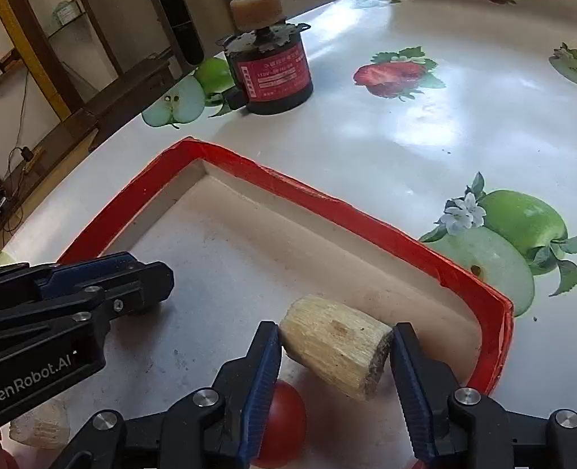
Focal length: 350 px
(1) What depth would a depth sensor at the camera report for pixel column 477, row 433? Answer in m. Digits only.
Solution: 0.058
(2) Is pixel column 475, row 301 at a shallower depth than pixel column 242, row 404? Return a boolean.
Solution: False
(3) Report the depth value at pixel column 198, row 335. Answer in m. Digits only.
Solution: 0.157
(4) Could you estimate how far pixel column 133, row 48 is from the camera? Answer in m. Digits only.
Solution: 1.642
